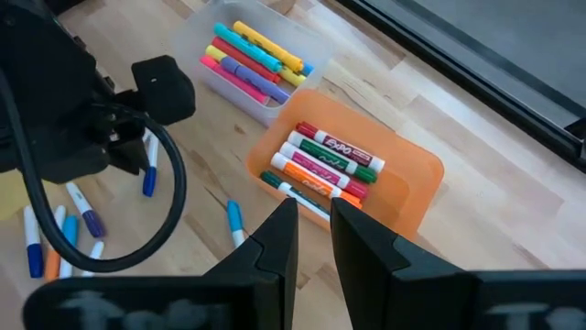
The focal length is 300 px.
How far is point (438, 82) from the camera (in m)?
0.43
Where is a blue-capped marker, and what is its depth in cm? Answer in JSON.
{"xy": [37, 256], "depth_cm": 33.0}
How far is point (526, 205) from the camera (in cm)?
36.5
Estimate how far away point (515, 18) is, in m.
1.68
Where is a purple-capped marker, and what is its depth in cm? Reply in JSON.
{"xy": [92, 219], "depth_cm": 34.6}
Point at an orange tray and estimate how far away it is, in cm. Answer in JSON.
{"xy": [396, 203], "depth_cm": 36.6}
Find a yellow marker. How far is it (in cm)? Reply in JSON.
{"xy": [291, 60], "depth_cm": 41.3}
